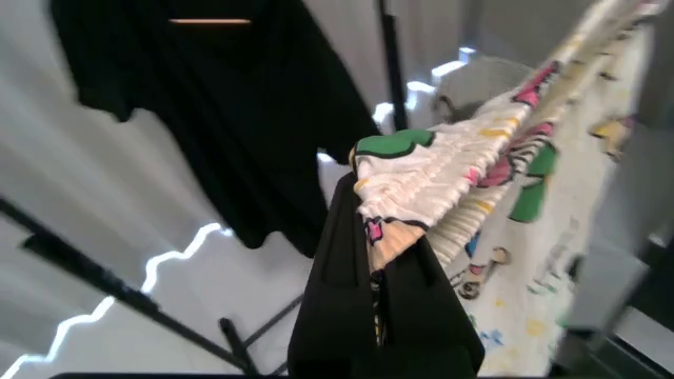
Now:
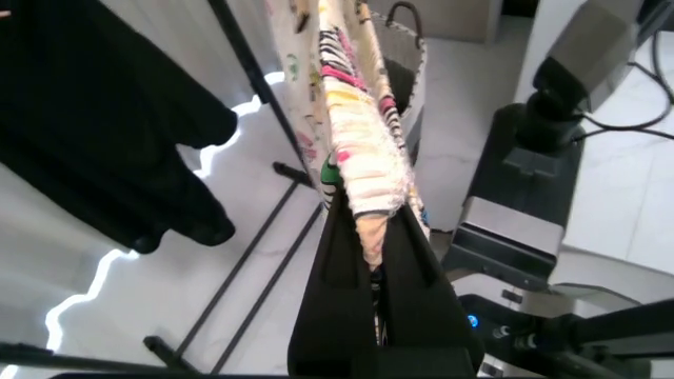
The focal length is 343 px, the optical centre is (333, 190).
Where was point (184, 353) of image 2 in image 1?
[250, 346]
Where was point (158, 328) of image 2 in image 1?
[233, 315]
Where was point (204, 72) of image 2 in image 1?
hidden
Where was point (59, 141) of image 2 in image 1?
[230, 129]
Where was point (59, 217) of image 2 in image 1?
[187, 185]
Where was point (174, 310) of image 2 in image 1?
[252, 301]
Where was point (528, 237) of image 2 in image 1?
out of view
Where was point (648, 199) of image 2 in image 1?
out of view
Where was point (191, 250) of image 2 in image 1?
[282, 250]
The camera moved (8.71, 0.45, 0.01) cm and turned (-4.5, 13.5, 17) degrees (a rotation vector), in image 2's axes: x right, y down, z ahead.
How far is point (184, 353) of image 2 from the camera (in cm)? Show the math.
In image 1: (250, 346)
Lens distortion: small
Corrected for the turn = (250, 346) rotated by (4.5, -13.5, -17) degrees = (213, 354)
Disparity in x = 213 - 184 = 29 px
Pixels from centre = 213 - 333 = -120 px
Depth = (focal length * move right - pixels from centre * move ahead) / disparity = (343 * 8.71 - (-120) * 0.01) / 29 = (2987.53 - (-1.2)) / 29 = 2988.73 / 29 = 103.1 cm
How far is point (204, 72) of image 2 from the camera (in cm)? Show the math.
In image 1: hidden, so can't triangulate
Estimated depth: about 132.2 cm
